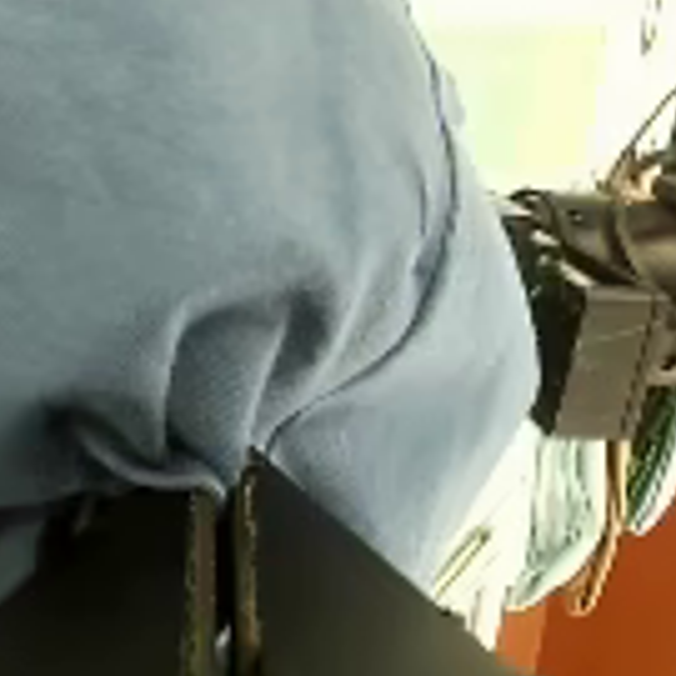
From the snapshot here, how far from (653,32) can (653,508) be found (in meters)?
0.39

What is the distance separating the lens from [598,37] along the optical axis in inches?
29.38

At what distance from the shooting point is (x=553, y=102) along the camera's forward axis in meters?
0.69

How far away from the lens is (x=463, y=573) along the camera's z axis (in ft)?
2.40

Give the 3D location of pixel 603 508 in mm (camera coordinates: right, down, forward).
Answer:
(196, 126, 916)

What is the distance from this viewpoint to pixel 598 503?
91.4 cm

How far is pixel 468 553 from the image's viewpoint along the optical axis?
0.73 m

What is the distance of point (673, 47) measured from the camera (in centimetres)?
97.6

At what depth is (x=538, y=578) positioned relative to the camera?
0.91m

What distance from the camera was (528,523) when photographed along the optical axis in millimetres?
866

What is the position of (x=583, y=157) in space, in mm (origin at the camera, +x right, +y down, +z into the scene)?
(157, -116, 784)

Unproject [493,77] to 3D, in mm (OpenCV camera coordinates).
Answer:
(75, -127, 589)

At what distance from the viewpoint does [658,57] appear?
939mm
